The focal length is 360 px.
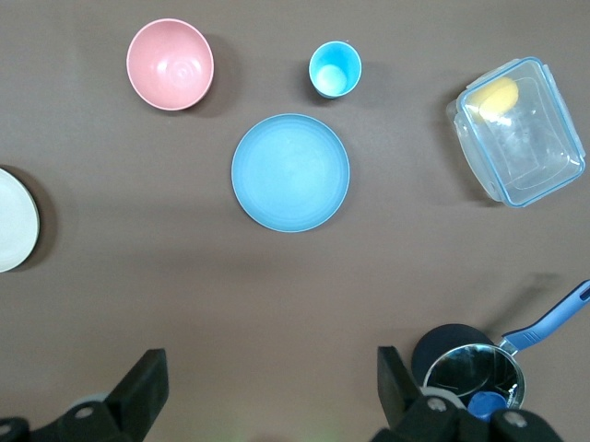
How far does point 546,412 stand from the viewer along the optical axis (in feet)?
2.222

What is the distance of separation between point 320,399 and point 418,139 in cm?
51.7

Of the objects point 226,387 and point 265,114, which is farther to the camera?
point 226,387

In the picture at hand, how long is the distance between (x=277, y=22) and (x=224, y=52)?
0.100 metres

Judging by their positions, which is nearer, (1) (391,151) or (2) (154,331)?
(1) (391,151)

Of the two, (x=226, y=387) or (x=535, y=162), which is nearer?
(x=535, y=162)

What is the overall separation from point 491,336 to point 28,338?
881 mm

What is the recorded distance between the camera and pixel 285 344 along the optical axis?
0.670m

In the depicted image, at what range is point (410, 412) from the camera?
10.3 centimetres

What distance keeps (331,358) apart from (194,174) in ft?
1.390

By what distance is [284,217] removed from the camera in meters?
0.625

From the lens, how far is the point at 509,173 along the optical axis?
0.551 m

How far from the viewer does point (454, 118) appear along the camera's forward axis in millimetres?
585

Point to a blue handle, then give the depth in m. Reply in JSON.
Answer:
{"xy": [546, 325], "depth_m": 0.557}

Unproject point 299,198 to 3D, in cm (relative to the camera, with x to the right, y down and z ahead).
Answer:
(0.4, -4.2, 62.4)

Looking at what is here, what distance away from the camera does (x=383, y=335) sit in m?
0.663

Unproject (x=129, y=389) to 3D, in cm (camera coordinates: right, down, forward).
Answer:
(-5.5, 5.5, 11.6)

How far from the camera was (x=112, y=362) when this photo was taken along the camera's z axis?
68.5cm
